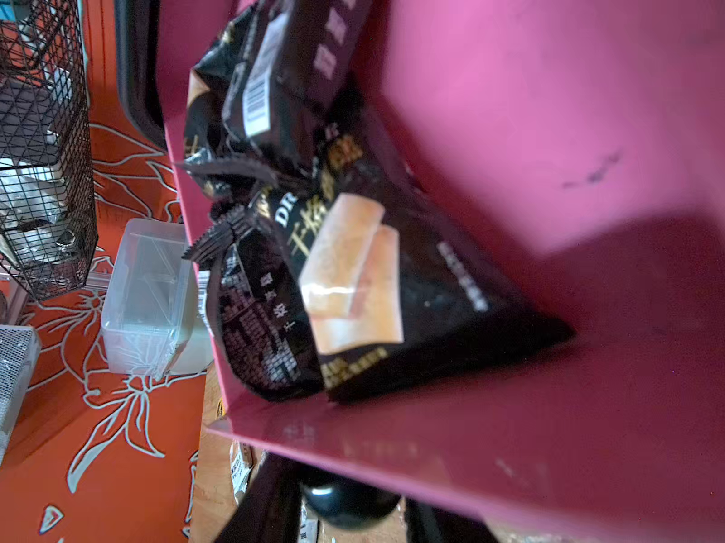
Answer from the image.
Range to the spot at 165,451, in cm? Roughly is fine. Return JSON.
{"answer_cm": 74}
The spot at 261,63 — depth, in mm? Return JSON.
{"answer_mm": 70}
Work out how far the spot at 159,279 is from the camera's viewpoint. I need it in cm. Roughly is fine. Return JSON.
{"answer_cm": 51}
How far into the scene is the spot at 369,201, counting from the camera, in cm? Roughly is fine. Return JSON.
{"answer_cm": 7}
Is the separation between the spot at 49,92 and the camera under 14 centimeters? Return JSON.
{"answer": false}
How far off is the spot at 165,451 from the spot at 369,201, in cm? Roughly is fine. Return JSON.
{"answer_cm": 94}
